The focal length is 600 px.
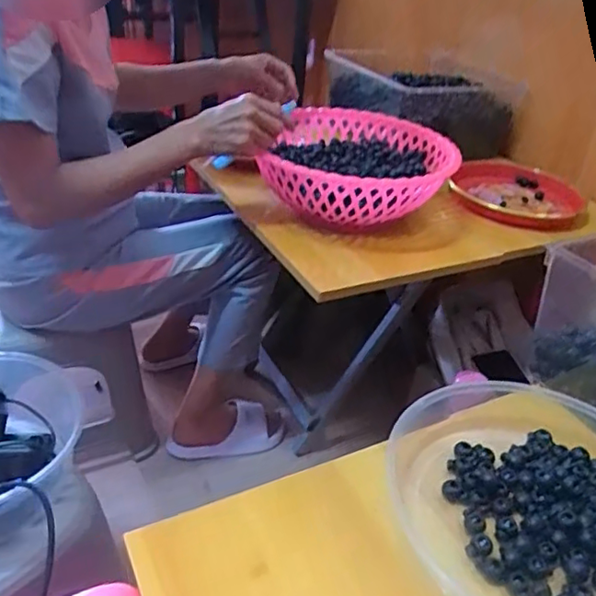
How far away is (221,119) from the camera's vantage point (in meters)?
0.777

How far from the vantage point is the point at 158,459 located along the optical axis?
1118mm

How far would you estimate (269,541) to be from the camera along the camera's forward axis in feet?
1.380

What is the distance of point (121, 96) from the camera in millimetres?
987

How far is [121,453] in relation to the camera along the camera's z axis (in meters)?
1.101

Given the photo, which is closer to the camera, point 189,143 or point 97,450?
point 189,143

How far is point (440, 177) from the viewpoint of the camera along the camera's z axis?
80.9cm

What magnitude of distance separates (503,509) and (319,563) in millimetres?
150

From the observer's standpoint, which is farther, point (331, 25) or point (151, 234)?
point (331, 25)

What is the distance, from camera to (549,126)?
1.127 m

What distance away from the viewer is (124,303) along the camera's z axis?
931 millimetres

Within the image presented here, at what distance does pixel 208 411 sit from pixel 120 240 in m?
0.403

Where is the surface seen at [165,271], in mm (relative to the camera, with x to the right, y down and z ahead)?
(-208, -41, 943)

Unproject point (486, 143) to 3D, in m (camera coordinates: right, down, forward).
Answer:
(0.372, -0.305, 1.191)

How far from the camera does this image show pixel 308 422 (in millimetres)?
1141

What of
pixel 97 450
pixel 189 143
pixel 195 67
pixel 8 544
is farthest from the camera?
pixel 97 450

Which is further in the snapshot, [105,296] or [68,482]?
[105,296]

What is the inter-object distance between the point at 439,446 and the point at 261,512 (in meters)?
0.169

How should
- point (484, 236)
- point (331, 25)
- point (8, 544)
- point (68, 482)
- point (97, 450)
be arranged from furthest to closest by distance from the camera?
point (331, 25)
point (97, 450)
point (484, 236)
point (68, 482)
point (8, 544)

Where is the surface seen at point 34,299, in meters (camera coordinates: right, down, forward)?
(-0.379, 0.002, 0.867)

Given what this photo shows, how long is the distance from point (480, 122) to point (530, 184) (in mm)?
172

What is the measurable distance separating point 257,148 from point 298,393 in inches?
26.94

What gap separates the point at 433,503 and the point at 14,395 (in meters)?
0.527
